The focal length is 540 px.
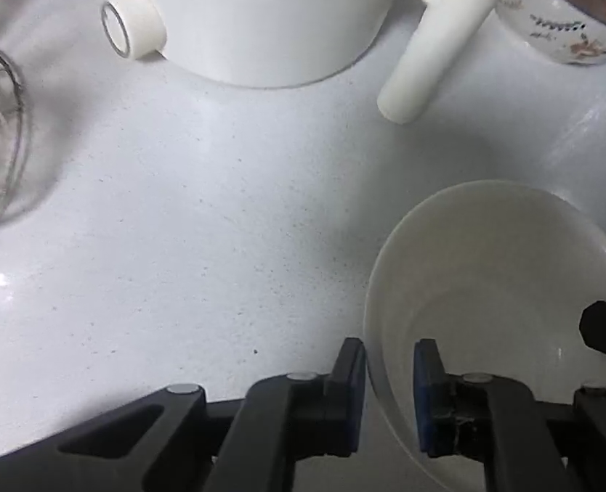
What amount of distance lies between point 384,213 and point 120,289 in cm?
14.4

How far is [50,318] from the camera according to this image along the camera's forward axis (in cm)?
24.4

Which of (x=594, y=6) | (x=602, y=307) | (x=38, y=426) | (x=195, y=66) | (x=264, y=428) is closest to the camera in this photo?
(x=264, y=428)

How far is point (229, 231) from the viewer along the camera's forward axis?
275mm

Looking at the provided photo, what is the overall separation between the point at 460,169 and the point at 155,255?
0.180 m

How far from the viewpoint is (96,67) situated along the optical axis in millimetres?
295

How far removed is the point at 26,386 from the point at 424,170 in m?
0.244

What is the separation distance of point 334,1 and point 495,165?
14.5 centimetres

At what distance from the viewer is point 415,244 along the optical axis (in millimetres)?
188

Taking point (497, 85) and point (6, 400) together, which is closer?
point (6, 400)

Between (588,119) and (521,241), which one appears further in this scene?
(588,119)

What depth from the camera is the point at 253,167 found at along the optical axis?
0.289 metres

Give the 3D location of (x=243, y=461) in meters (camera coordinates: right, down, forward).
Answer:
(-0.010, 0.032, 0.077)

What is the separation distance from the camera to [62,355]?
0.238m

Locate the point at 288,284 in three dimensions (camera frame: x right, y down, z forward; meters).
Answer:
(-0.007, 0.019, 0.271)

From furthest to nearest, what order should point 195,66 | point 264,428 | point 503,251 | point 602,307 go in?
point 195,66 → point 503,251 → point 602,307 → point 264,428

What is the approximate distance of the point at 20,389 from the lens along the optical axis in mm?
229

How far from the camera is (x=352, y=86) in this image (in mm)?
319

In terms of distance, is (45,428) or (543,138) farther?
(543,138)

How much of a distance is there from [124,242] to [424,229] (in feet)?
0.499

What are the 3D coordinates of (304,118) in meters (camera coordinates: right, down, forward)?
(0.000, -0.072, 0.305)

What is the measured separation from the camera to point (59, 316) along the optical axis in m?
0.245

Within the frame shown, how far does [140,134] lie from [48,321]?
0.361ft
